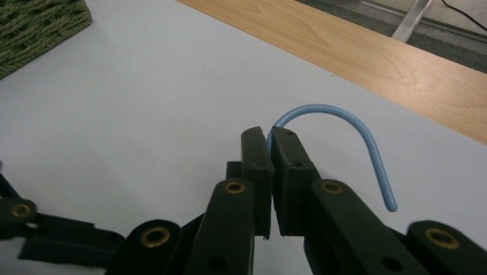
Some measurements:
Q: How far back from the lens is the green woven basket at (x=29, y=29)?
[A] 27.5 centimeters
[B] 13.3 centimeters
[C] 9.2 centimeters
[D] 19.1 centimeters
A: [D]
